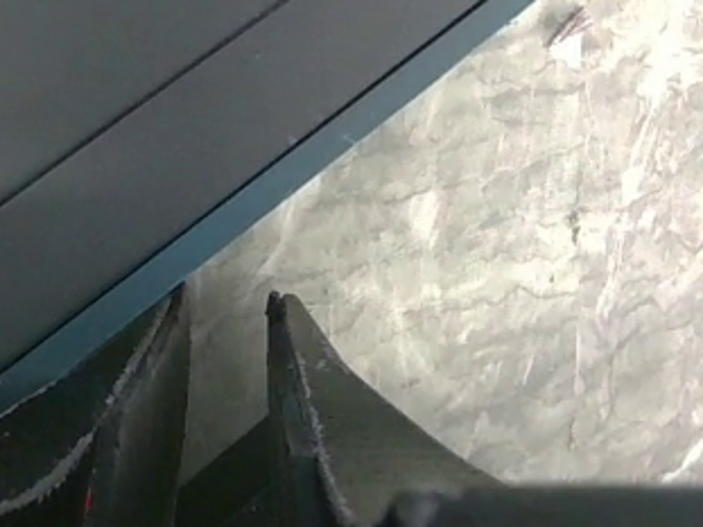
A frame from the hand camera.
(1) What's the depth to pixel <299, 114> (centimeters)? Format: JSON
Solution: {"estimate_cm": 10.7}
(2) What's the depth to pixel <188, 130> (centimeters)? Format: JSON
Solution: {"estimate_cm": 10.1}
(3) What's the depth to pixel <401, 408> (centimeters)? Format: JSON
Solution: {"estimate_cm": 9.7}
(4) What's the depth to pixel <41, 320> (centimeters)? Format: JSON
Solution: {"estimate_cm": 9.7}
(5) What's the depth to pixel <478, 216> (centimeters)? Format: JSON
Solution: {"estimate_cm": 18.0}
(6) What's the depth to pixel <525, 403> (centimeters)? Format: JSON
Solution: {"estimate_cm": 19.8}
